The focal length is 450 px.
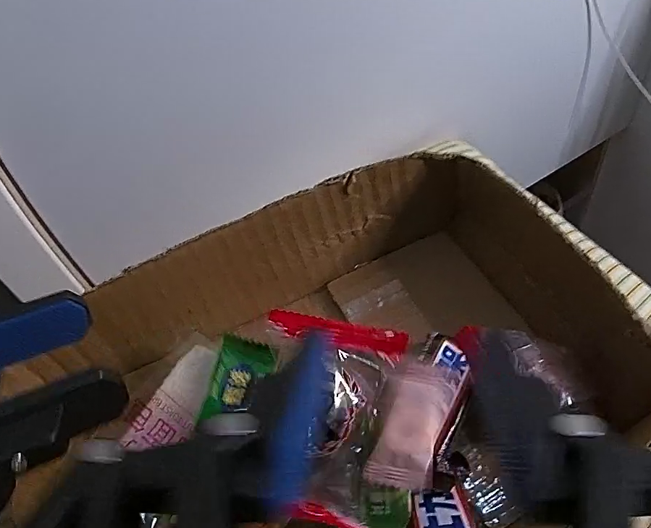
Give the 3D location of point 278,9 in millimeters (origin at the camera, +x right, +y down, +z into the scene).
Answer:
(-28, -128, 201)

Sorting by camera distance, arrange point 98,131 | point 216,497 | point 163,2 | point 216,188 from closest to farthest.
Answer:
point 216,497
point 163,2
point 98,131
point 216,188

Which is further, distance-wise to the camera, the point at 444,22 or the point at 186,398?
the point at 444,22

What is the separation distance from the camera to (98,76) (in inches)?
7.05

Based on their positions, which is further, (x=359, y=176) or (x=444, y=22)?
(x=444, y=22)

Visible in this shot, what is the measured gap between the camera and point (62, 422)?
9.6cm

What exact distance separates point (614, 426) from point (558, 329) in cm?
5.6

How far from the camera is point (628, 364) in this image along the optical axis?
0.481ft

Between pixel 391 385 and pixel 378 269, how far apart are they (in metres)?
0.096

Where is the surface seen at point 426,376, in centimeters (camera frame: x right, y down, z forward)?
(3.5, 4.1, 15.6)

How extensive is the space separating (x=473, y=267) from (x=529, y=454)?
179 mm

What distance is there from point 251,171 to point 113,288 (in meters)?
0.112

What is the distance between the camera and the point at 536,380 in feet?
0.278

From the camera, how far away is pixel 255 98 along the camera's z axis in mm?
232

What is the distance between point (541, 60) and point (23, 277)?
1.353 feet

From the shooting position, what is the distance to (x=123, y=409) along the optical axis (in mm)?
113

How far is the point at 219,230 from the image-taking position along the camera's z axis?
201mm

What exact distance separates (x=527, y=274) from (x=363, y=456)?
120 millimetres

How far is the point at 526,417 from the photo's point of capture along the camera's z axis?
0.074 meters

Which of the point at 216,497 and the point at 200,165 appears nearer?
the point at 216,497

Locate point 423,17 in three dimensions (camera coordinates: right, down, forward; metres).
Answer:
(0.057, -0.152, 0.241)

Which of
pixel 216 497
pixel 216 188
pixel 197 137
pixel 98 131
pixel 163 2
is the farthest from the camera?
pixel 216 188

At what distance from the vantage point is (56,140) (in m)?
0.188
